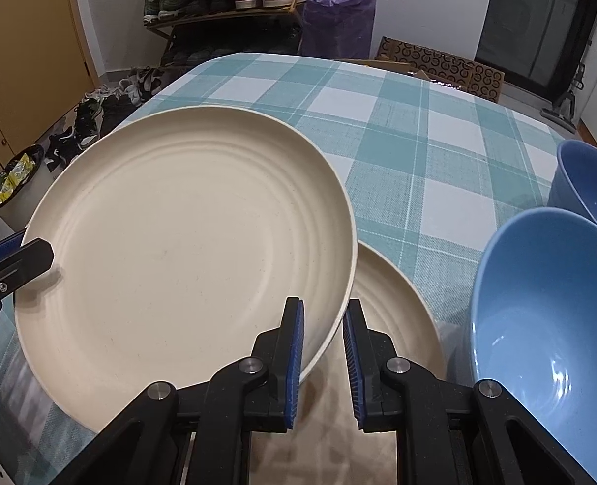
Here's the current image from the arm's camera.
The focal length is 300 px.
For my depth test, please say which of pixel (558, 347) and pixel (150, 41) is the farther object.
pixel (150, 41)
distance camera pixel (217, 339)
134 mm
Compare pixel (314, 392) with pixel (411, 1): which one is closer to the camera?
pixel (314, 392)
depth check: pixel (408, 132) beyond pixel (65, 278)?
yep
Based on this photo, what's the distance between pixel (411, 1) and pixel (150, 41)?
1364 mm
